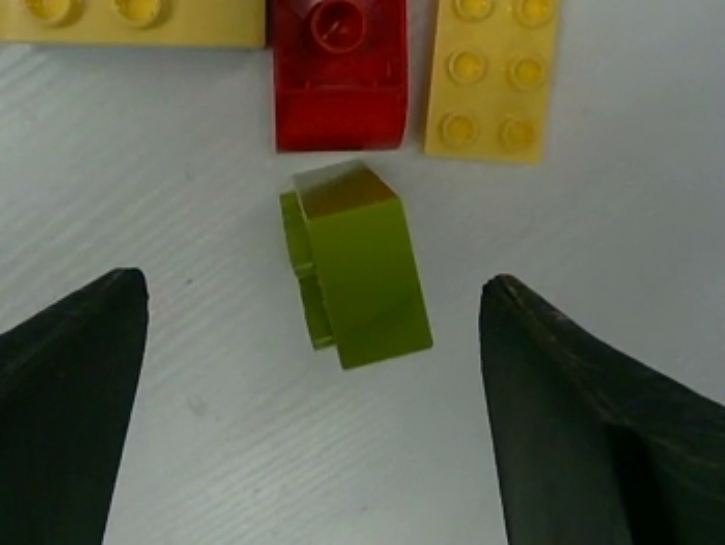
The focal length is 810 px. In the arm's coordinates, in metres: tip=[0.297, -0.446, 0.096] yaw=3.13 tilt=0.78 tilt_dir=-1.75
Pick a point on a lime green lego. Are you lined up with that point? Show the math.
Lime green lego: pixel (349, 237)
Where the gripper would land if it went straight down: (285, 248)
Gap right in the image ≈ 0.009 m
Gap up in the image ≈ 0.009 m
Image right, in the arm's axes = (cos(yaw), sin(yaw)) = (cos(3.13), sin(3.13)) = (-1.000, 0.012)
Image up, in the arm's axes = (-sin(yaw), cos(yaw)) = (-0.012, -1.000)
Move = gap right * image right + gap up * image up = 0.009 * (-1.000, 0.012) + 0.009 * (-0.012, -1.000) = (-0.009, -0.009) m
New position = tip + move = (0.297, -0.446) + (-0.009, -0.009) = (0.288, -0.455) m
Length of the move = sqrt((-0.009)^2 + (-0.009)^2) = 0.013 m
Lined up (within 0.02 m)? 0.013 < 0.02, so yes
